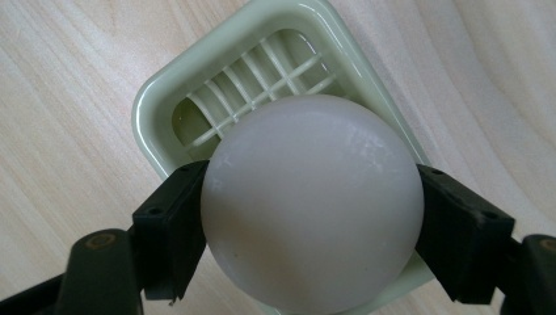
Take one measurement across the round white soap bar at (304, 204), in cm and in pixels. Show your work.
Real span ≈ 6.2 cm
Edge pixels: (202, 204), (422, 204)
Span in the image = 422 − 202 = 220 px
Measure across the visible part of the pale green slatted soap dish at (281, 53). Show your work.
Real span ≈ 8.4 cm
Edge pixels: (139, 93), (380, 79)
Span in the image = √((380 − 139)² + (93 − 79)²) = 241 px
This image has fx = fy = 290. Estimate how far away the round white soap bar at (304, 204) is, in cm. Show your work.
Depth = focal length × real span ÷ span in the image = 290 × 6.2 ÷ 220 = 8.2 cm
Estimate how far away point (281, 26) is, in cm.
9.9
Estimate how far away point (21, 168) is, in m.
0.143
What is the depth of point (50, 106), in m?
0.137
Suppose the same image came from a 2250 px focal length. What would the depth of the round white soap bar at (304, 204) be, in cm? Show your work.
Depth = focal length × real span ÷ span in the image = 2250 × 6.2 ÷ 220 = 63.4 cm
